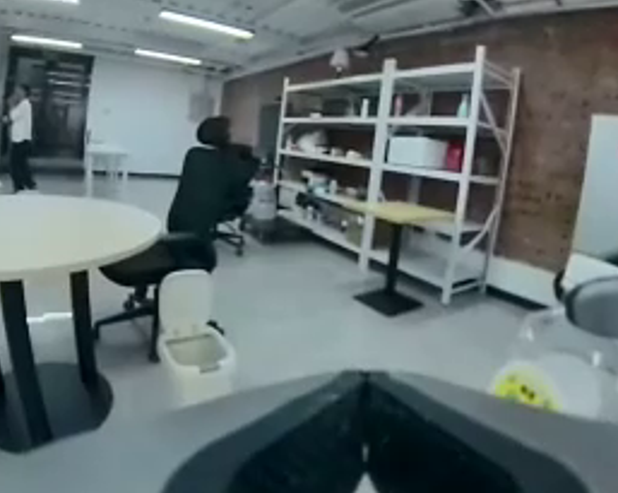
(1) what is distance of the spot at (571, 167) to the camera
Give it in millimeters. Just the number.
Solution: 2243
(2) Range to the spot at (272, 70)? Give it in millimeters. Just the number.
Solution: 5739
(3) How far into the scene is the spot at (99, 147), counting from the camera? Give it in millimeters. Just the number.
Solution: 4711
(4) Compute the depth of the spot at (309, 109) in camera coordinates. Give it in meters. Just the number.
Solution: 4.682
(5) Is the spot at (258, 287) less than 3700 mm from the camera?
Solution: Yes.
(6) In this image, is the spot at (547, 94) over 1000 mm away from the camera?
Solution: Yes.
